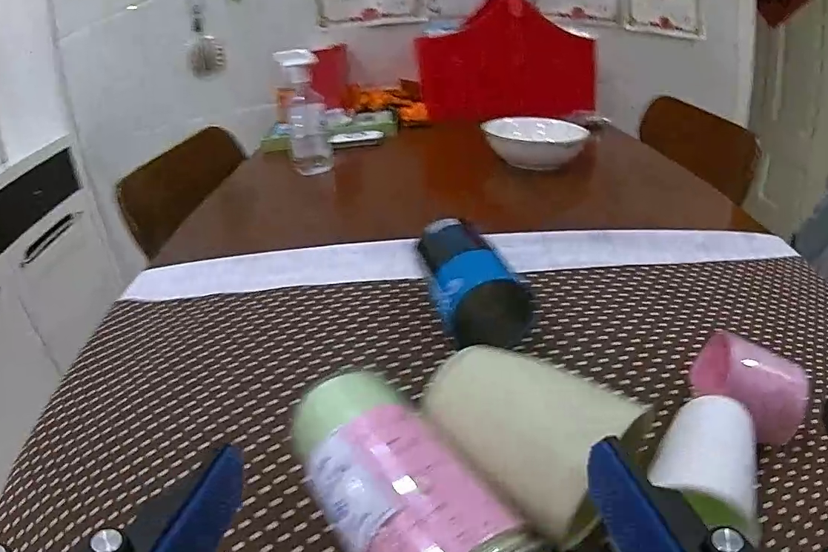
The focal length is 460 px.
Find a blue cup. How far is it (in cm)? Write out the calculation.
Position in the image: (474, 288)
Edge pixels: (433, 304), (510, 267)
Size in pixels = √((510 − 433)² + (304 − 267)²) = 85 px
Real size ≈ 6.2 cm
Distance = focal length × real size ÷ size in pixels = 460 × 6.2 ÷ 85 = 33.6 cm
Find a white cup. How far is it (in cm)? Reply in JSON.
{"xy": [711, 455], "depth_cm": 17.2}
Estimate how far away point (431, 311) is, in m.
0.388
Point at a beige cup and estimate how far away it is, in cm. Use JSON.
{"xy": [522, 425], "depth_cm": 20.0}
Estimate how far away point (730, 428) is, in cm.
18.7
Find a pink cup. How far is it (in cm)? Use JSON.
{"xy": [755, 384], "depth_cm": 21.7}
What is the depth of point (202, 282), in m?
0.463
